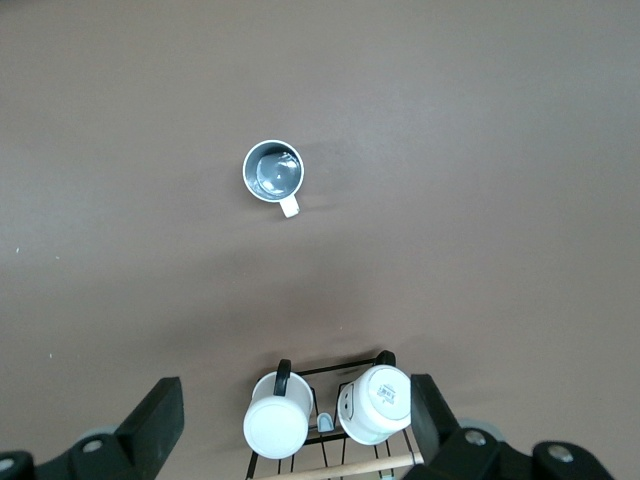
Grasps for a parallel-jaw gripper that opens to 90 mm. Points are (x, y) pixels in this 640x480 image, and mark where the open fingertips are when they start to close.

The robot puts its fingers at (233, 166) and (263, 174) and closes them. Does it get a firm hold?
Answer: Yes

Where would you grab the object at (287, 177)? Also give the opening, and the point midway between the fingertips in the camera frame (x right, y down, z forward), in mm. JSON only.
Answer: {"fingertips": [[245, 189], [304, 190]], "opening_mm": 86, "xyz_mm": [-70, -76, 568]}

